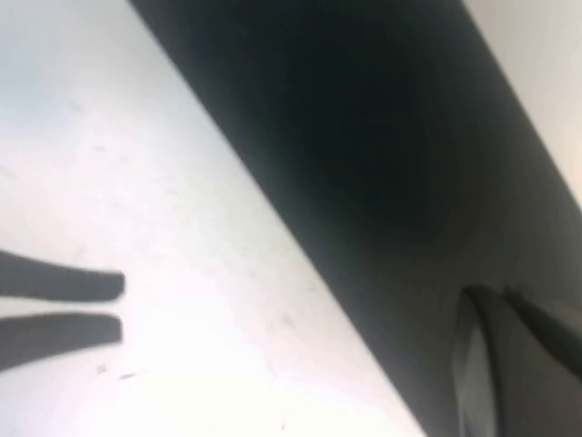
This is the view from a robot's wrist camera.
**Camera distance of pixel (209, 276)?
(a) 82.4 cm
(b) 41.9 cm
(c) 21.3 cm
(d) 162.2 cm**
(c)

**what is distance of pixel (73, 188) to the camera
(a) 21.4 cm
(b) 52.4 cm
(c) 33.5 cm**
(a)

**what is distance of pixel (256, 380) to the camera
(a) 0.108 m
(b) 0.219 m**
(b)

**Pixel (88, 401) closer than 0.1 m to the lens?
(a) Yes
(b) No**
(b)

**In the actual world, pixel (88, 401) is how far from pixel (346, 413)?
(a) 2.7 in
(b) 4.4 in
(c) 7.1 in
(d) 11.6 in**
(b)

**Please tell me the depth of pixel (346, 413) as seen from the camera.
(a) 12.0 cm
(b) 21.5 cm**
(b)

